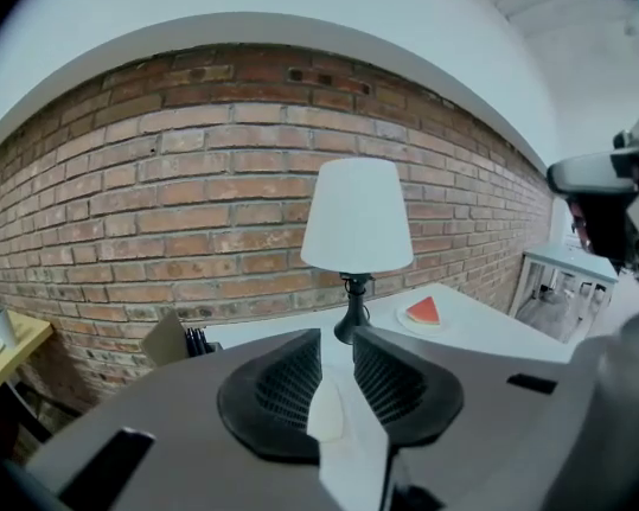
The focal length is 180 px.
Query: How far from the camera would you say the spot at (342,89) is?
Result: About 35.6 centimetres.
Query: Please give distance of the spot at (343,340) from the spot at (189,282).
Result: About 38.5 centimetres.
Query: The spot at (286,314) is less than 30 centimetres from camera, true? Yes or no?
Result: No.
